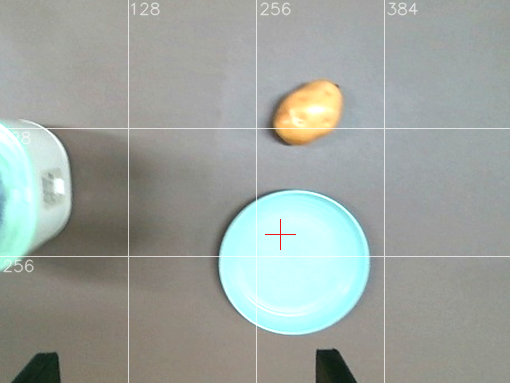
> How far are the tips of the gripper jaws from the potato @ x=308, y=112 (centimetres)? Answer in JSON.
{"value_cm": 41.5}
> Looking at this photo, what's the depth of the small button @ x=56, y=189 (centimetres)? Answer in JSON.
{"value_cm": 50.5}
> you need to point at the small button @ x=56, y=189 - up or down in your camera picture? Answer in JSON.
{"value": "up"}
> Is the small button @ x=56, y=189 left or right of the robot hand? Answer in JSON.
{"value": "left"}
